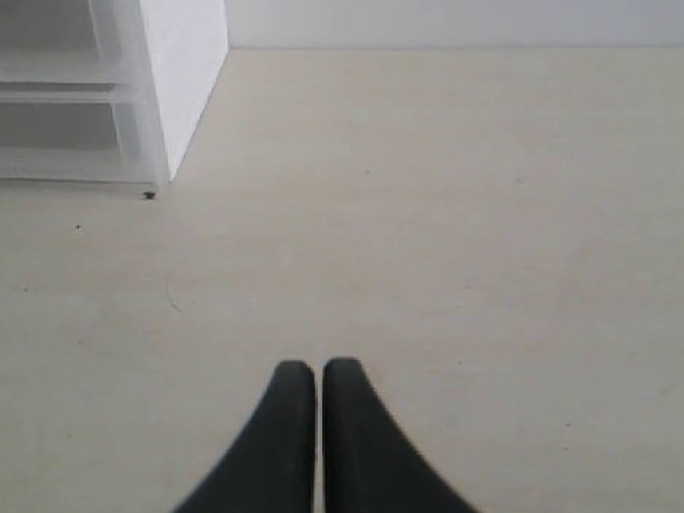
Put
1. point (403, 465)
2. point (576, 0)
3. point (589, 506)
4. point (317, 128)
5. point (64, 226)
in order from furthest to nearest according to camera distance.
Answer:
point (576, 0) > point (317, 128) > point (64, 226) > point (589, 506) > point (403, 465)

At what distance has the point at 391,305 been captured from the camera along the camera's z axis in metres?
0.396

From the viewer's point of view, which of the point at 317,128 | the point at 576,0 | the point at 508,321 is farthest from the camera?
the point at 576,0

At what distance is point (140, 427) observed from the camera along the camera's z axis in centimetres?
33.4

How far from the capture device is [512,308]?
39.3 cm

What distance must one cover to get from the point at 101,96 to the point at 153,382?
0.626 ft

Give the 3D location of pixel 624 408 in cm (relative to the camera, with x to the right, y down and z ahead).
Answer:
(13.0, 7.0, 34.0)

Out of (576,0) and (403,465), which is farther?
(576,0)

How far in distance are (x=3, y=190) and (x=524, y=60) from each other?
0.446m

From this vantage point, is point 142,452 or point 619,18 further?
point 619,18

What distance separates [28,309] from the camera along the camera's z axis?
397 millimetres

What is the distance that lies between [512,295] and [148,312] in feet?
0.658

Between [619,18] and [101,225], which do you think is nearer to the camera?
[101,225]

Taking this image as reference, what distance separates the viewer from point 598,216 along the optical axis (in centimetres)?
45.8

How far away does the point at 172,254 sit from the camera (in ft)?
1.422

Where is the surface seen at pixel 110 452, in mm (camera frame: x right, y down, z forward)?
(-103, 87, 324)

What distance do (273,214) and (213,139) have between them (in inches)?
4.49

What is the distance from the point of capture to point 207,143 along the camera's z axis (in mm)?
537

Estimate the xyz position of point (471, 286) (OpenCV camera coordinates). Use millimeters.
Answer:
(73, 17, 408)

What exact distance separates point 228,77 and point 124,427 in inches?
14.85

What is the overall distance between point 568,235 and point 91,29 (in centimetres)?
31.3

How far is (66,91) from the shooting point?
43.8 cm

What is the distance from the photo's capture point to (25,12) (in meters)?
0.416
